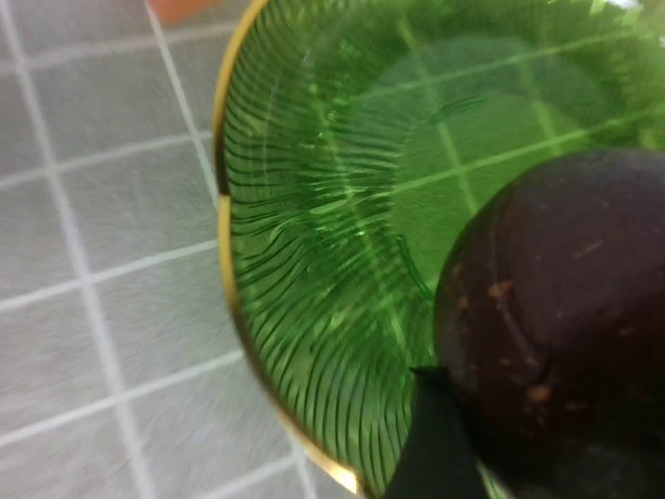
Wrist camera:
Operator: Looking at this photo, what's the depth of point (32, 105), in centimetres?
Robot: Roughly 23.5 centimetres.
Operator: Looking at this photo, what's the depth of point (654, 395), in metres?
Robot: Roughly 0.080 metres.
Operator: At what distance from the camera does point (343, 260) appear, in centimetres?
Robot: Roughly 24.9 centimetres.
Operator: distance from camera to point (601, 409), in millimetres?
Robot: Roughly 83 millimetres.
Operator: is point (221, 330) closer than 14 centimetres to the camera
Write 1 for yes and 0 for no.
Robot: 0
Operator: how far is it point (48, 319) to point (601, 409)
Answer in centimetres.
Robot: Roughly 18.8 centimetres.
